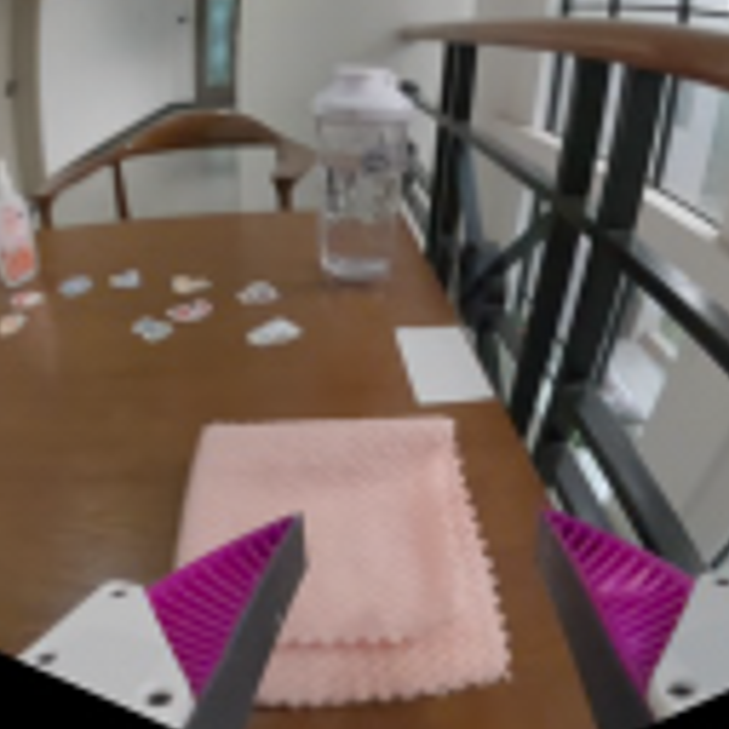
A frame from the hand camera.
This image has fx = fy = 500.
Question: camera to the pink towel located at (375,548) distance pls
Answer: approx. 25.9 cm

Question: Which has more distance from the camera: pixel (404,571) or the brown wooden table located at (25,462)?
Answer: the brown wooden table located at (25,462)

Question: Estimate how far from the lens the white sheet located at (444,364) is.
Answer: approx. 40.1 cm

Question: Estimate the camera's range to pixel (444,364).
Answer: approx. 40.1 cm

Question: Checking: how far is pixel (312,605) from my camera right now?
Answer: approx. 22.9 cm

